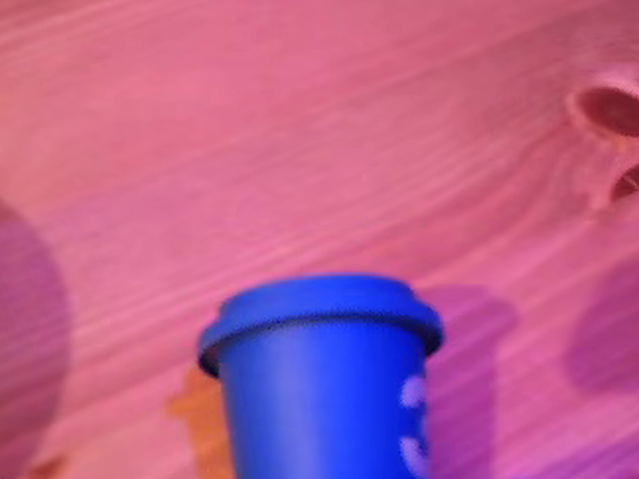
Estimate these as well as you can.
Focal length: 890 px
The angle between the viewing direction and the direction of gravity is 34°.
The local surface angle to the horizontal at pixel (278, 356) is 31°.
